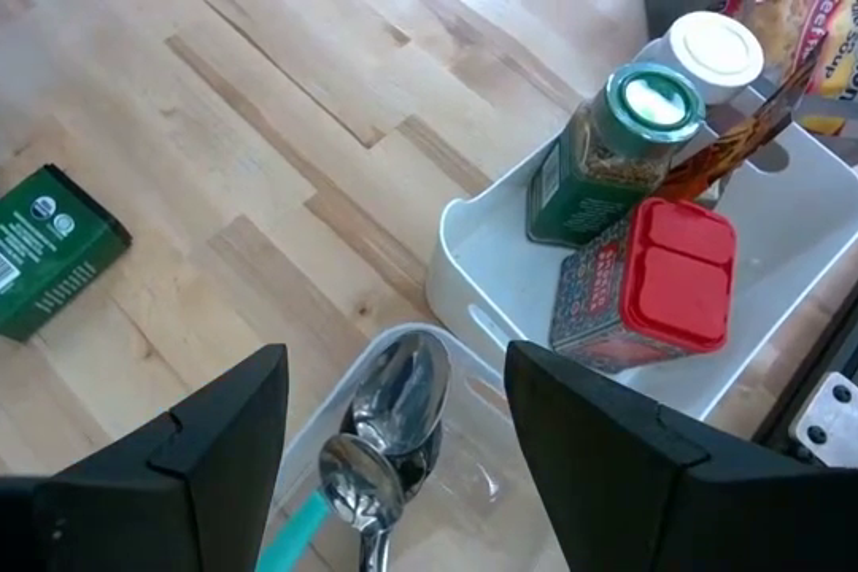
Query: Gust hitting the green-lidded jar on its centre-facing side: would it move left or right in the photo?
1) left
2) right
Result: 2)
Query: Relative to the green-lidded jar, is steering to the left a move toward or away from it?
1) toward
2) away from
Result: 2)
